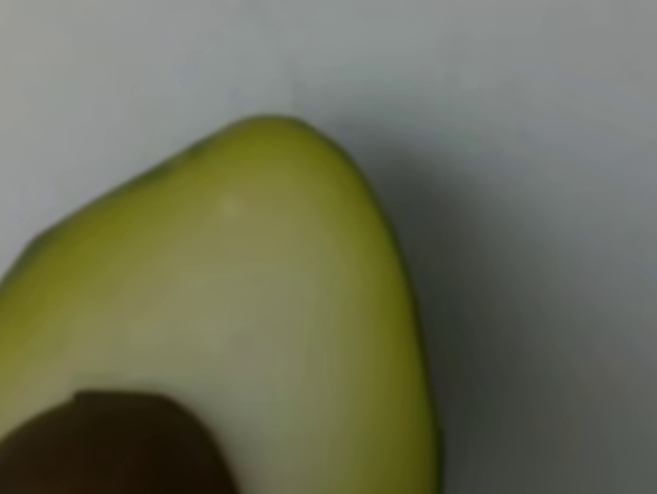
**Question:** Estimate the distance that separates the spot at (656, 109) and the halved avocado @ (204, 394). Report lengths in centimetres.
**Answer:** 7.5 centimeters

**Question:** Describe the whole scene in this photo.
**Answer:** A cut avocado half with its dark brown pit fills the lower left of the view, its pale flesh turning greener toward the skin. It is set against a plain grey-white surface, with a soft shadow to its right. The image is slightly blurry and dimly lit.

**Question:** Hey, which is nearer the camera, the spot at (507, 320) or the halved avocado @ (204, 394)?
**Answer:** the halved avocado @ (204, 394)

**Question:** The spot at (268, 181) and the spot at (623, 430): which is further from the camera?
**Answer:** the spot at (623, 430)

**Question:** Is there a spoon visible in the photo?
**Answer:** No, there is no spoon visible.

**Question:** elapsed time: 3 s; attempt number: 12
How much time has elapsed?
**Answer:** 3 s

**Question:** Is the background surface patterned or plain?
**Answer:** Plain, without a pattern

